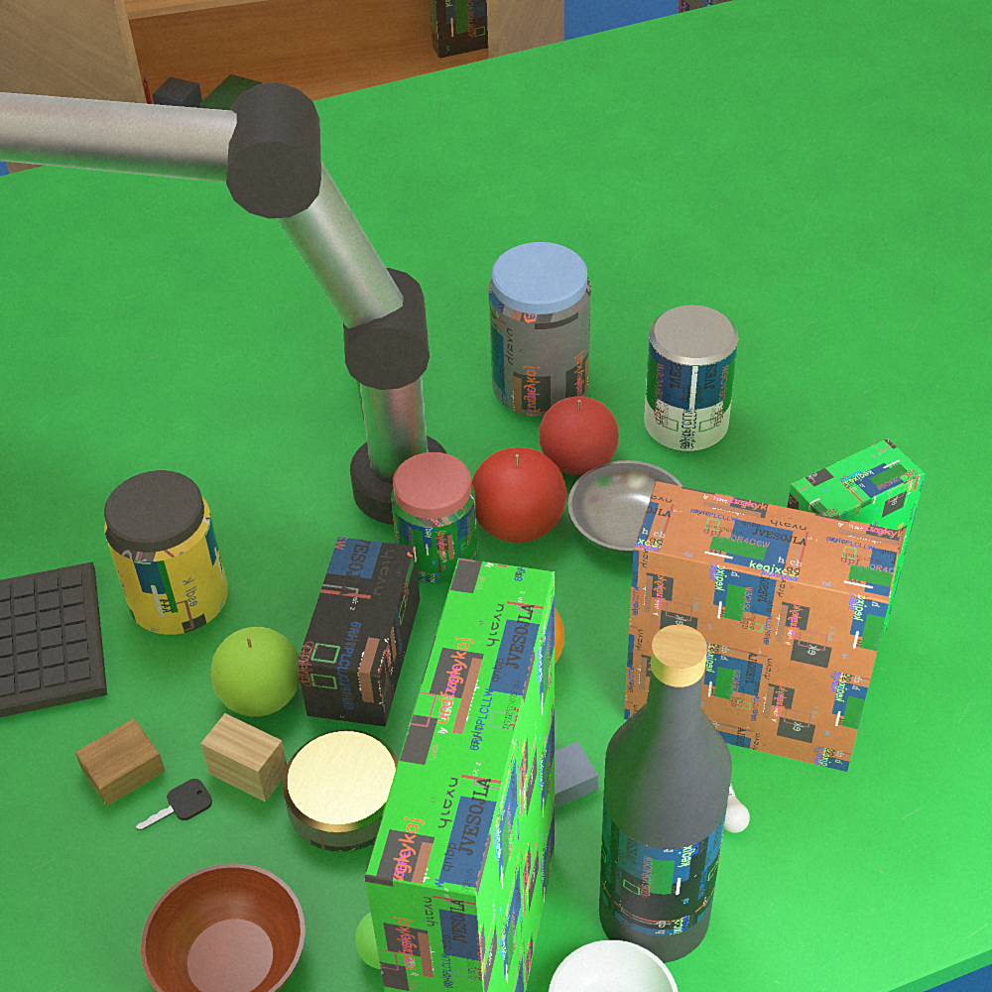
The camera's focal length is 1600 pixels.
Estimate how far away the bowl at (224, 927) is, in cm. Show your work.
Physical size ≈ 10.6 cm
Opposite edges: (144, 927), (304, 927)
Size in pixels = 304 - 144 = 160 px
Distance from the camera = focal length · physical size / size in pixels = 1600 · 10.6 / 160 = 106.0 cm
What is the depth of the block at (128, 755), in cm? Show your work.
Physical size ≈ 5.1 cm
Opposite edges: (88, 780), (151, 742)
Size in pixels = √((151 - 88)² + (780 - 742)²) = 74 px
Distance from the camera = focal length · physical size / size in pixels = 1600 · 5.1 / 74 = 110.3 cm
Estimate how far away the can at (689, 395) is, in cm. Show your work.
Physical size ≈ 12.6 cm
Opposite edges: (686, 451), (695, 305)
Size in pixels = √((695 - 686)² + (451 - 305)²) = 146 px
Distance from the camera = focal length · physical size / size in pixels = 1600 · 12.6 / 146 = 138.1 cm
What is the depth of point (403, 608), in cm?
121.9
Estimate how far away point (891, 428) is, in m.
1.402
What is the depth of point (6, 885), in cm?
112.3
